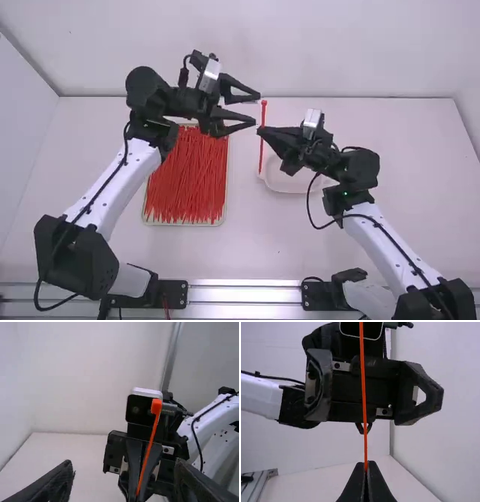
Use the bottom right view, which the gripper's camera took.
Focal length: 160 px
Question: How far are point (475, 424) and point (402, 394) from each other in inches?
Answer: 18.0

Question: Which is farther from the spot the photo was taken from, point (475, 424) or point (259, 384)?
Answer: point (475, 424)

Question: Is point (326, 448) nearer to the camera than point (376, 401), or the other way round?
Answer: point (376, 401)

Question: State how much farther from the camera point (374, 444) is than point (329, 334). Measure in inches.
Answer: 28.9

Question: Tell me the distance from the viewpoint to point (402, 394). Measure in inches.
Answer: 6.6

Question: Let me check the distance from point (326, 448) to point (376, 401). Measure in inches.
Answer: 29.3

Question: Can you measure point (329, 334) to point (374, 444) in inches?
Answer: 31.6

